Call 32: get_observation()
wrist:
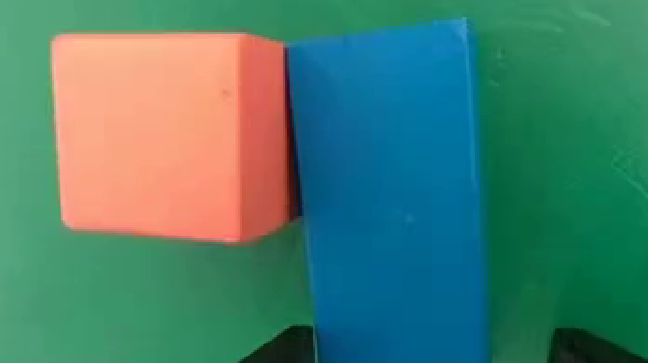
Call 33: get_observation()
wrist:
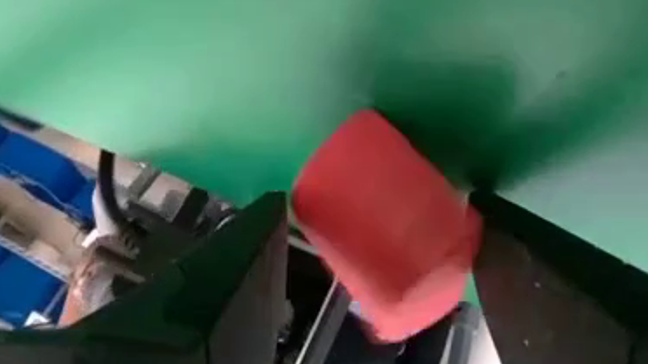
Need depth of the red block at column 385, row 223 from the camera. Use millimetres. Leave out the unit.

98

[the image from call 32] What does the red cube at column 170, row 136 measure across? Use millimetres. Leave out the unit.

34

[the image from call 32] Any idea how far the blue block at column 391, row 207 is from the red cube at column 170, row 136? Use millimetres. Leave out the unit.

34

